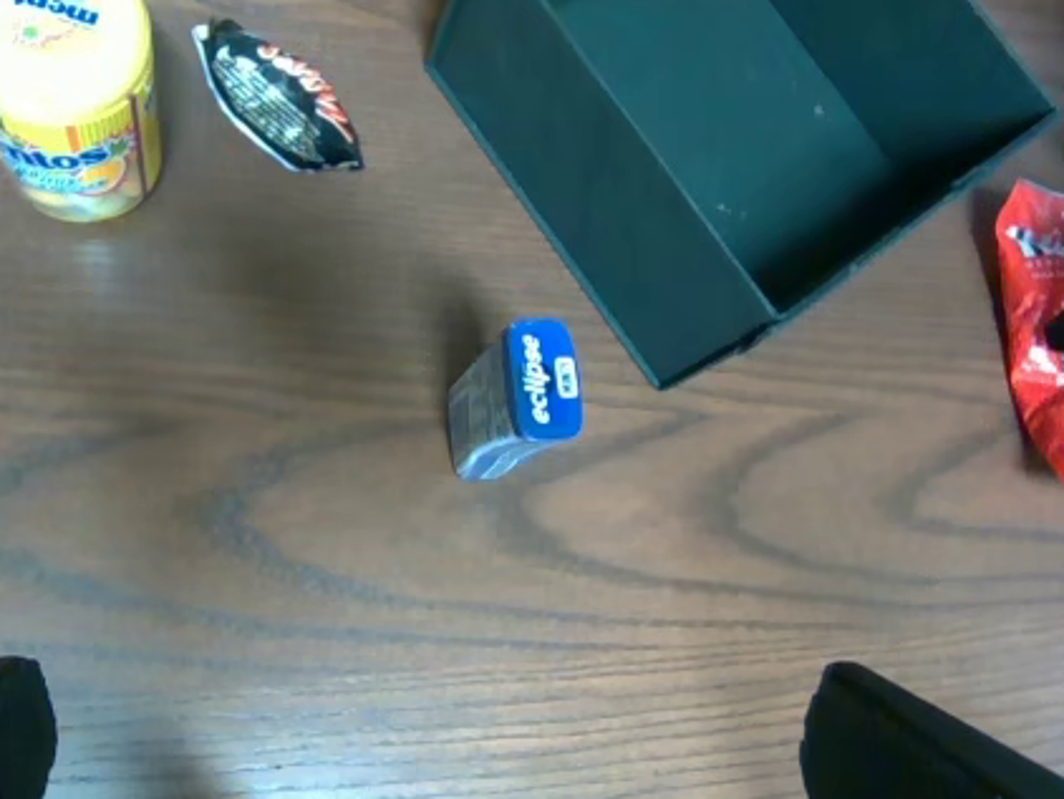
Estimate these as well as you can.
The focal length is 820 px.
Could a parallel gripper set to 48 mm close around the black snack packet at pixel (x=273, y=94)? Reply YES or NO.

YES

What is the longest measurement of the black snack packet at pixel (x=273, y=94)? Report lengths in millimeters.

approx. 84 mm

